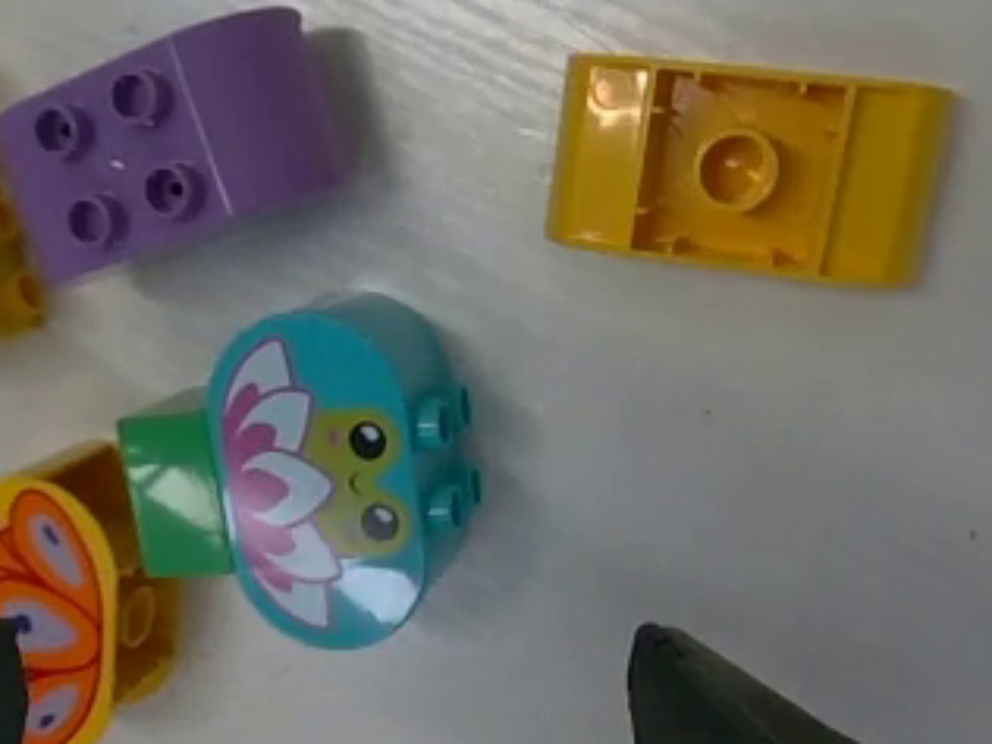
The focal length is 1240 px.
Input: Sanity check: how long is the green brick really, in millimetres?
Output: 33 millimetres
